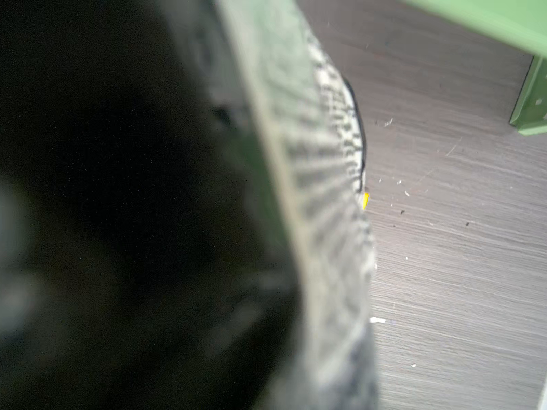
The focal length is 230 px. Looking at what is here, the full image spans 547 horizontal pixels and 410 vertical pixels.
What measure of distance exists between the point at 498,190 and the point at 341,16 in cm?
29.5

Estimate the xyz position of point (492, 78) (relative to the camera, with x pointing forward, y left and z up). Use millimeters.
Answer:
(296, -279, 150)

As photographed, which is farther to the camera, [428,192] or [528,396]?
[528,396]

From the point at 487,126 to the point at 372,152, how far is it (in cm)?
15.4

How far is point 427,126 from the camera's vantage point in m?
0.298

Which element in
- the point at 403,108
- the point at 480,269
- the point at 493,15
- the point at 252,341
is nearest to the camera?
the point at 252,341

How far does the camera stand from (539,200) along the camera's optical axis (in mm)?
312

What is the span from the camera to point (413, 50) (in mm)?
289

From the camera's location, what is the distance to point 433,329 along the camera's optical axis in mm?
322

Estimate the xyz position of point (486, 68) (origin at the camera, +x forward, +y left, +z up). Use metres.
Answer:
(0.295, -0.270, 0.162)

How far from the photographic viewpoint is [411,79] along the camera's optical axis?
29.2cm

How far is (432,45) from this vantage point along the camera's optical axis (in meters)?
0.290

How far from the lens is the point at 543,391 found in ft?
1.107

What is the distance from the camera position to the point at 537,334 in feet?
1.080

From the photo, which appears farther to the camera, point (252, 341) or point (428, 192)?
point (428, 192)

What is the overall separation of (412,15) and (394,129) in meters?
0.128

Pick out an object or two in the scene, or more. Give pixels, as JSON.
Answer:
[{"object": "black bag", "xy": [331, 178]}]

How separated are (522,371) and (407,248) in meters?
0.251
